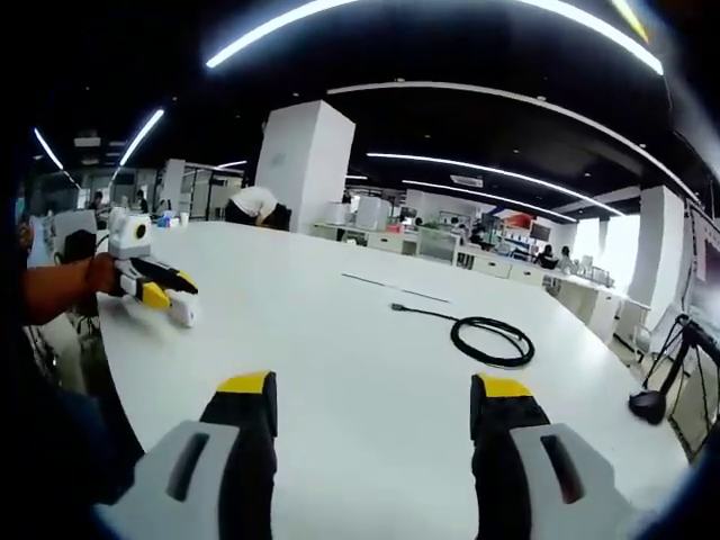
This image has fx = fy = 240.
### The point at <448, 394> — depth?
0.226 m.

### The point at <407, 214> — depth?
5.459 m.

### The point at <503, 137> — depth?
2.917 m.

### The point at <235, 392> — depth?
0.075 m.

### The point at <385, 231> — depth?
2.954 m.

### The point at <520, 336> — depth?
0.372 m.

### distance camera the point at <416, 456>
0.145 m.

